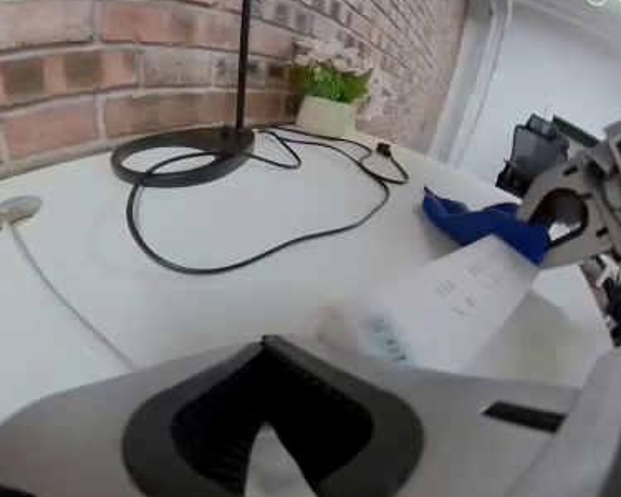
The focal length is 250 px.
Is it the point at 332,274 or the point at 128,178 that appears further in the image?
the point at 128,178

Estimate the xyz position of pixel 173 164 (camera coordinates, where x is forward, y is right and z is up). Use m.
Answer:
(0.235, -0.149, 0.091)

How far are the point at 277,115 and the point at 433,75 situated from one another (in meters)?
1.793

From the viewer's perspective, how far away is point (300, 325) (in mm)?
134

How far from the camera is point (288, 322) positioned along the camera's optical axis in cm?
13.4

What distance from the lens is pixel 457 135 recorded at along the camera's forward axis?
8.865 ft

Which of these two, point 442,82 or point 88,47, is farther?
point 442,82

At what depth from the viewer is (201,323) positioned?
118 mm

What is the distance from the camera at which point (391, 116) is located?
114.8 cm

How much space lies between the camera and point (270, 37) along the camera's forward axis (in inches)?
13.85

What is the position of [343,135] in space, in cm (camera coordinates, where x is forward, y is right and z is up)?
(49.7, 7.5, 23.6)

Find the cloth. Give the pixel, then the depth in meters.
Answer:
[481,221], 0.226 meters

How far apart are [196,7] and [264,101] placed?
0.221 metres

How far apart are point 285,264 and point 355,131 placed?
53.7 cm

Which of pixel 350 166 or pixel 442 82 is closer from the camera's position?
pixel 350 166

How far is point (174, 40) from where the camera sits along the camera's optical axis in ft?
0.748

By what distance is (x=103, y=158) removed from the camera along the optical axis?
0.727 feet

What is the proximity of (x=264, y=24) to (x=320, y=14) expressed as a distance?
0.185 metres
